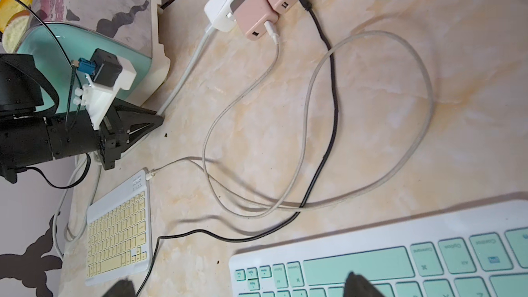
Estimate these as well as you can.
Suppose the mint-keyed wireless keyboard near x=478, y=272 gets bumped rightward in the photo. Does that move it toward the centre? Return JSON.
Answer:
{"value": "no"}
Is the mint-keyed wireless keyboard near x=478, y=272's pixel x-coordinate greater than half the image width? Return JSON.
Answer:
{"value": "yes"}
